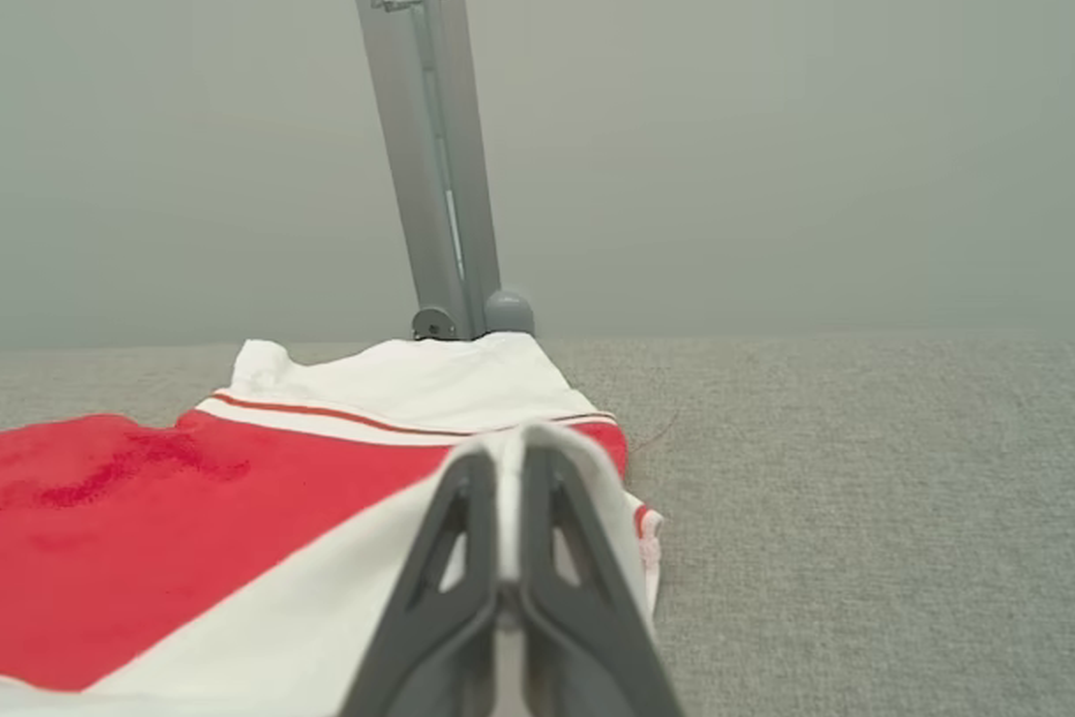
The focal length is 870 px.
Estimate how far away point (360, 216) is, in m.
0.650
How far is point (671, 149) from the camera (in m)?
0.578
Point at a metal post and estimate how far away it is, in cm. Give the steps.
Pixel: (399, 37)
Endpoints: (367, 62), (471, 44)
Span in the image = sqrt((471 - 367)^2 + (62 - 44)^2) = 106 px
Real span ≈ 7.2 cm
Depth = focal length * real span / span in the image = 870 * 7.2 / 106 = 59.1 cm
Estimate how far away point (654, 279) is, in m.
0.637
